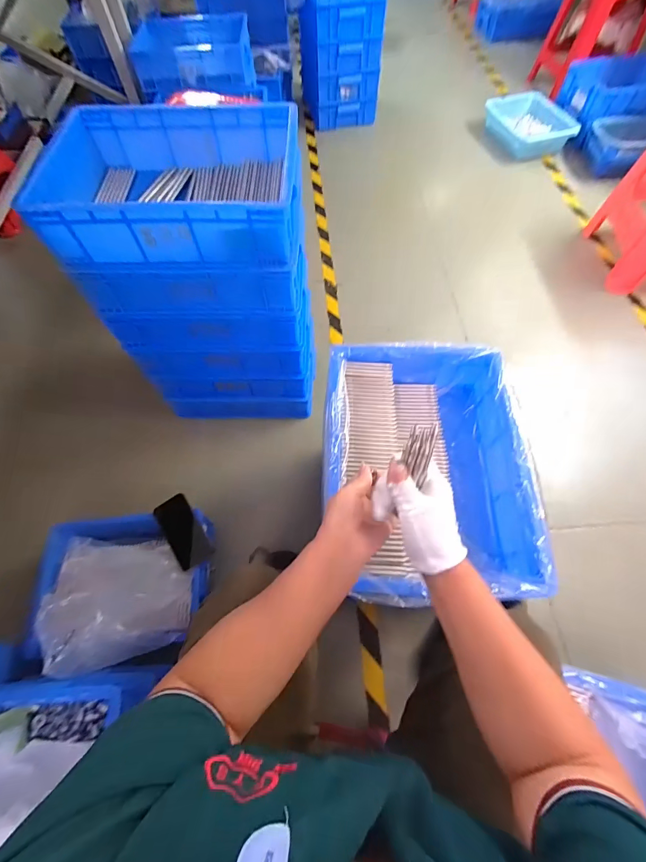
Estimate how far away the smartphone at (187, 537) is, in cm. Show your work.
Edges: (166, 501), (201, 564)
Physical size across the line of sight: about 16.2 cm
Size in pixels = sqrt((201 - 166)^2 + (564 - 501)^2) = 72 px
Focal length: about 360 px
Distance = focal length * physical size / size in pixels = 360 * 16.2 / 72 = 81.0 cm
